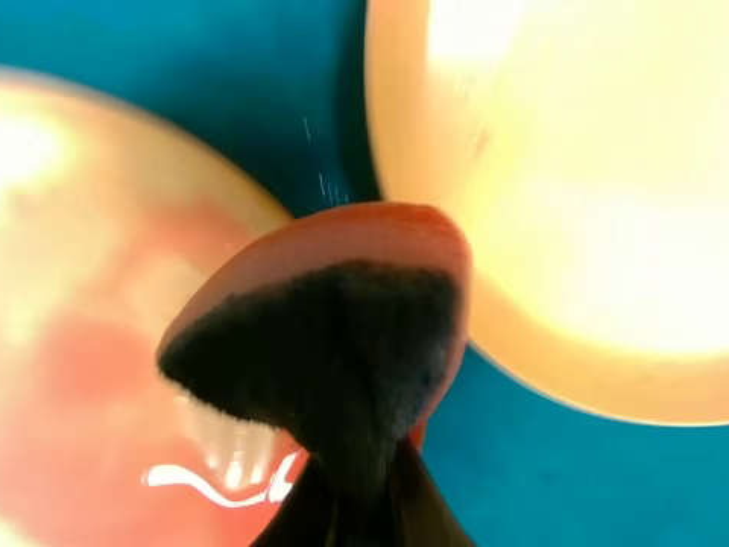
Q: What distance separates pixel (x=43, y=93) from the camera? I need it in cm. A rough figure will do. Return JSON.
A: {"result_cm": 13}
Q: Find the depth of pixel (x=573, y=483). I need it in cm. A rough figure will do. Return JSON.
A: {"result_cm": 17}
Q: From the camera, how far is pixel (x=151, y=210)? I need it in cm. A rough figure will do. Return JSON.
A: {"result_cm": 13}
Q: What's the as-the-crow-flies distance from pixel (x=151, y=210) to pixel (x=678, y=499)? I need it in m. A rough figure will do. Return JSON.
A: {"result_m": 0.20}
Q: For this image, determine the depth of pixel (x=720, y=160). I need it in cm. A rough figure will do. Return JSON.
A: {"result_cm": 14}
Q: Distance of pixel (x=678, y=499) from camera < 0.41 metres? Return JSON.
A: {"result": true}
